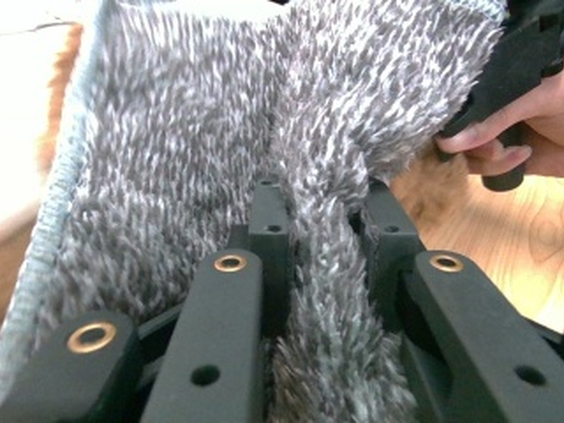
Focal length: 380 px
(1) Given the point at <545, 245> and the point at <434, 39>, return the one closer to the camera.
Solution: The point at <434, 39> is nearer.
(2) Of the point at <506, 126> and the point at <404, 392>, which has the smaller depth?
Solution: The point at <404, 392> is in front.
(3) What's the distance from my viewpoint to the point at <386, 385>?
Solution: It's about 7.4 centimetres away.
(4) Between the point at <492, 311> and the point at <464, 46>, how much farther out is the latter?
Solution: The point at <464, 46> is farther by 3.9 centimetres.
(5) I want to know how far the point at <506, 126> is from the point at <492, 311>.
Solution: Somewhere around 14.2 centimetres.
